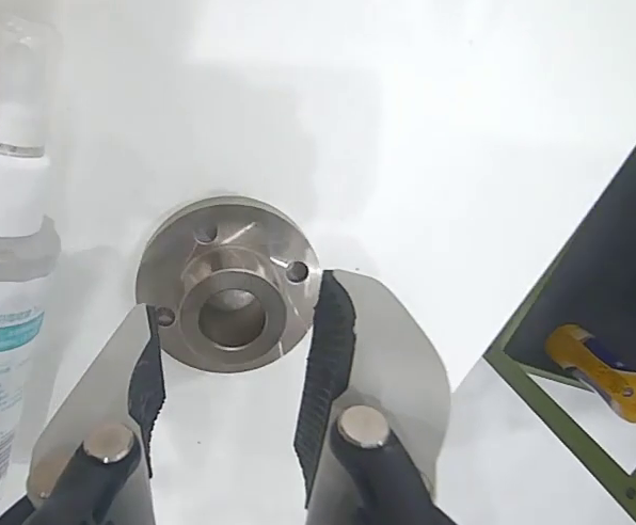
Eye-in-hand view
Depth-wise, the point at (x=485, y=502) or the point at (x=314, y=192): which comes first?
the point at (x=314, y=192)

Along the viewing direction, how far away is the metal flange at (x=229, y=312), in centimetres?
14.8 cm

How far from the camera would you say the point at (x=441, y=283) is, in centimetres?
17.7 cm

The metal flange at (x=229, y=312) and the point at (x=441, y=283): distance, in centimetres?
7.3 cm

